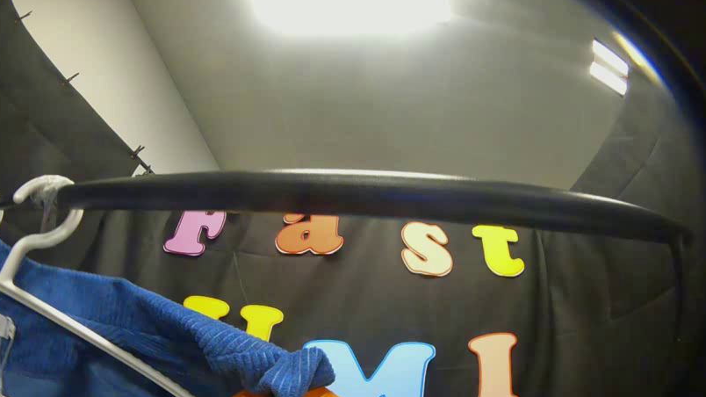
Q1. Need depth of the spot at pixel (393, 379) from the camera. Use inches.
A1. 21.2in

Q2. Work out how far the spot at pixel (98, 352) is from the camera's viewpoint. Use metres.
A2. 0.087m

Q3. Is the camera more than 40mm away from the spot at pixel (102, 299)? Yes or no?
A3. yes

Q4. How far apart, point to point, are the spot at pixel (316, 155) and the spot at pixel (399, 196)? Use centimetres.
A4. 258.4cm

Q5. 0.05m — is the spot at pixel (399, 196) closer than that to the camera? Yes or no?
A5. no

